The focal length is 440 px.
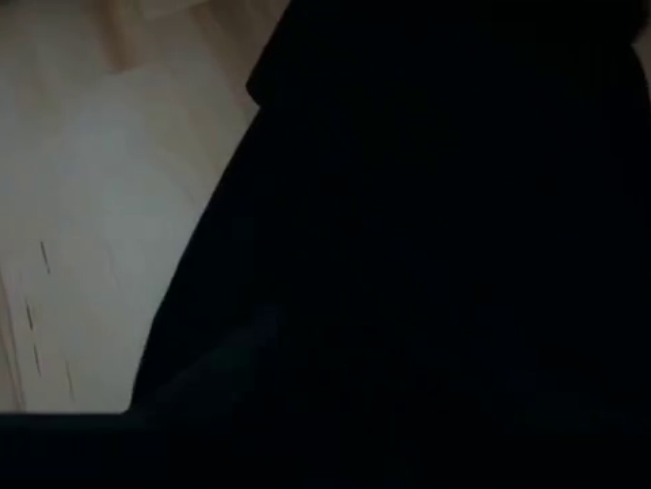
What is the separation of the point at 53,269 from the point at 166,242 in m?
0.042

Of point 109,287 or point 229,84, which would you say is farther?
point 229,84

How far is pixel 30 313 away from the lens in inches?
5.82

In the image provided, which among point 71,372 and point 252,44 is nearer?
point 71,372

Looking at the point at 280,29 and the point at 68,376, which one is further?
the point at 280,29

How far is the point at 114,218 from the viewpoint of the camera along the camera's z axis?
163mm

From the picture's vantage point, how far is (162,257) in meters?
0.158

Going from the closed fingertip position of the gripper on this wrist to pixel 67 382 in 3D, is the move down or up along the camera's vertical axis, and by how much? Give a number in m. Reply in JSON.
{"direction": "down", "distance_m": 0.027}

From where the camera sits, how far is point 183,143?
0.177 metres

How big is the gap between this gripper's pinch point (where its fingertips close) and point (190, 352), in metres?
0.064

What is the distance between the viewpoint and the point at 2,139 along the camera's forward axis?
0.173 meters

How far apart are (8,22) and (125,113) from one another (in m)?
0.082

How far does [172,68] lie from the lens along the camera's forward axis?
191mm

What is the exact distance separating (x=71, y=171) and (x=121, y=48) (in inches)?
2.60

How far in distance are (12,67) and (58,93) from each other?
28 mm

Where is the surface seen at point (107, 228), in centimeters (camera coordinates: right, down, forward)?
(-8.3, -0.6, 16.2)

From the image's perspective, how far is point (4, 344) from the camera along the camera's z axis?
0.470 ft

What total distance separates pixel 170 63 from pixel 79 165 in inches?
2.42

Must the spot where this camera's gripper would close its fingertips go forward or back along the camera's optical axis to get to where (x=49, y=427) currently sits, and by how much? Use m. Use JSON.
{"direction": "back", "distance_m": 0.076}

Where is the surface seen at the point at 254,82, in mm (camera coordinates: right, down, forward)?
(-32, -71, 191)

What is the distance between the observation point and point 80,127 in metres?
0.178

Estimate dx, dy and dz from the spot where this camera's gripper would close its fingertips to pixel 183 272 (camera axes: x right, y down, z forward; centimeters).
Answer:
(-5.5, -0.9, 4.7)

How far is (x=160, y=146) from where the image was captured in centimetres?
17.6

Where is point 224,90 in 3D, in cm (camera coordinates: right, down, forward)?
(-4.4, -6.7, 18.8)

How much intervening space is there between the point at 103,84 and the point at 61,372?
12.2cm
